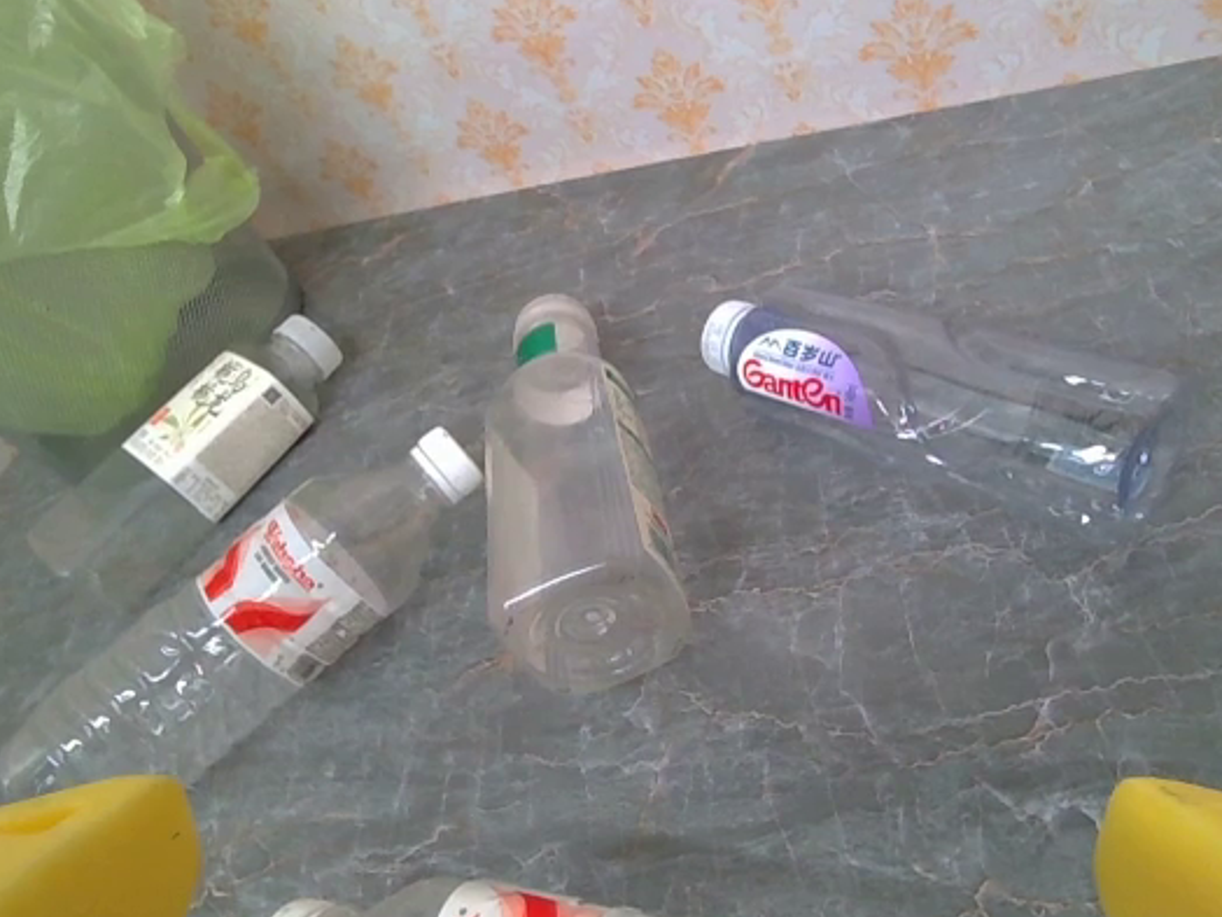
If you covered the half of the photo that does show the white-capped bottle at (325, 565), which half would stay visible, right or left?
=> Right.
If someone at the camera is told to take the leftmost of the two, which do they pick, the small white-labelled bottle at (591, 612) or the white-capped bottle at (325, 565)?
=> The white-capped bottle.
